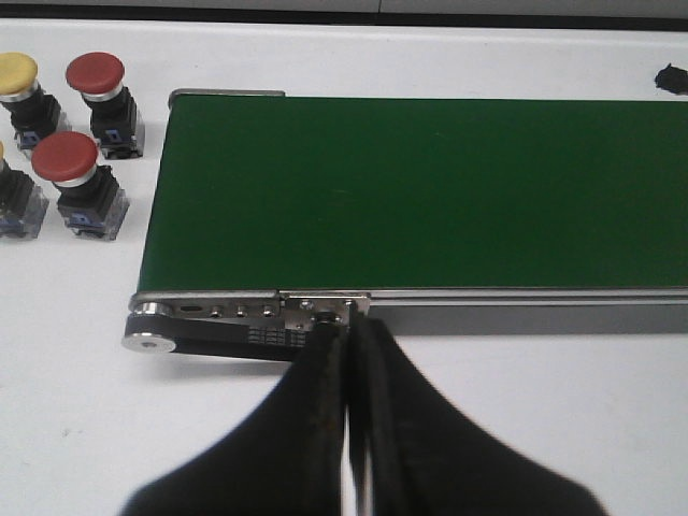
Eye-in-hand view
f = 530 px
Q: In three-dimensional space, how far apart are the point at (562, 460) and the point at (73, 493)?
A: approx. 0.283 metres
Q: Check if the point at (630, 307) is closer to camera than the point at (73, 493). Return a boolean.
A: false
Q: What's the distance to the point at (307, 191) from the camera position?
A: approx. 0.331 metres
